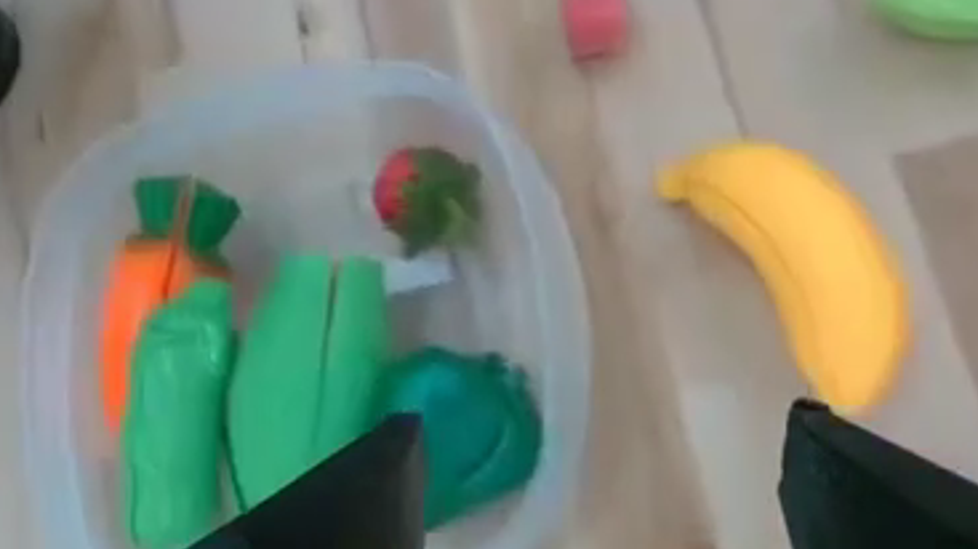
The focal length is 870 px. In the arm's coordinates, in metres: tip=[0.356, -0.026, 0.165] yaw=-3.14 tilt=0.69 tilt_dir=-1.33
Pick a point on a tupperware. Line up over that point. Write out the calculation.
Tupperware: pixel (83, 289)
Going straight down, the gripper lands at: (657, 529)
Gap right in the picture: about -0.179 m
Gap up in the picture: about 0.075 m
Picture right, in the arm's axes = (cos(yaw), sin(yaw)) = (cos(-3.14), sin(-3.14)) = (-1.000, -0.002)
Picture up, in the arm's axes = (-sin(yaw), cos(yaw)) = (0.002, -1.000)
Move = gap right * picture right + gap up * picture up = -0.179 * (-1.000, -0.002) + 0.075 * (0.002, -1.000) = (0.179, -0.075) m
Target = tip + move = (0.356, -0.026) + (0.179, -0.075) = (0.535, -0.101) m
Length of the move = sqrt(0.179^2 + (-0.075)^2) = 0.194 m
Already lined up (within 0.02 m)? 0.194 >= 0.02, so no
